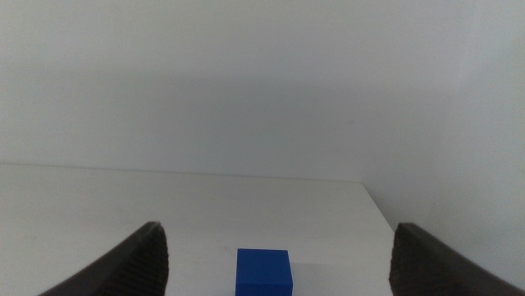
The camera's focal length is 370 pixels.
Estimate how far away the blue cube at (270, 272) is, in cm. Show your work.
Actual span ≈ 5.0 cm
Edges: (236, 272), (290, 272)
Apparent span = 290 − 236 = 54 px
Depth = focal length × actual span ÷ apparent span = 370 × 5.0 ÷ 54 = 34.3 cm
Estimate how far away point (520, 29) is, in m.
0.50
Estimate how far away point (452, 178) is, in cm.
63.6
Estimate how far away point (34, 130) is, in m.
0.64
